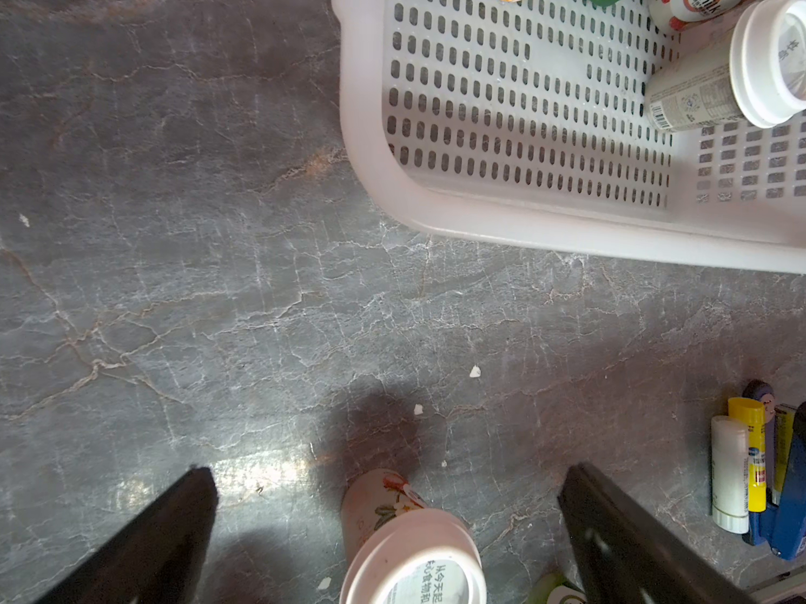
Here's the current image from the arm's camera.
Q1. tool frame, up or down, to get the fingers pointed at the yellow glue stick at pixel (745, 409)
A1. down

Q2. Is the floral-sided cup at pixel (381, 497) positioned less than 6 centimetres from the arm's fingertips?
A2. nope

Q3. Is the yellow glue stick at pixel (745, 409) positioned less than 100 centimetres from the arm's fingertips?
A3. yep

